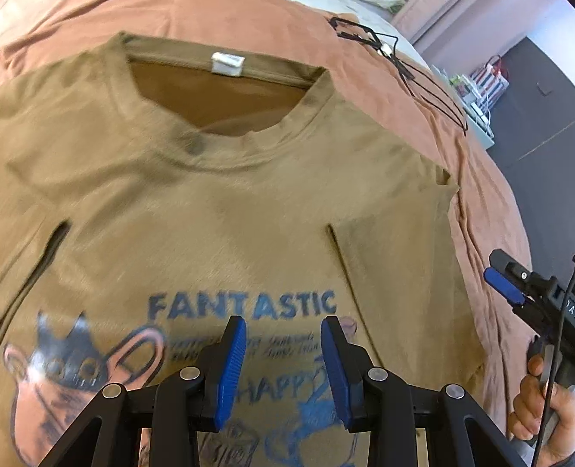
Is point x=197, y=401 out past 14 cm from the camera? no
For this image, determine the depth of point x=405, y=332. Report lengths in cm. approx. 16.6 cm
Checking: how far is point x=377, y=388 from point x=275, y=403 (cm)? approx. 6.9 cm
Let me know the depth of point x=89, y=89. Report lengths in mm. approx. 126 mm
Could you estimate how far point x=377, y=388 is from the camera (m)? approx. 0.067 m
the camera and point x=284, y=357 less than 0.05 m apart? no
